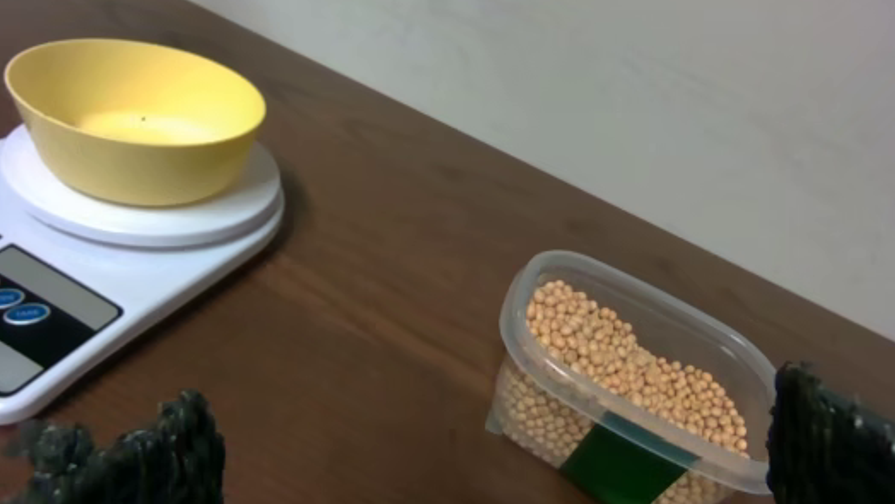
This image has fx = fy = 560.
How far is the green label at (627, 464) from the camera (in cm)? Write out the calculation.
Real size ≈ 4.4 cm
Opposite edges: (589, 434), (661, 491)
Size in pixels = √((661 - 589)² + (491 - 434)²) = 92 px
Distance = focal length · real size / size in pixels = 560 · 4.4 / 92 = 26.8 cm
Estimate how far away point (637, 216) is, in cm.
60.6
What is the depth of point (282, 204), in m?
0.365
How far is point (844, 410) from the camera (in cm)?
7.6
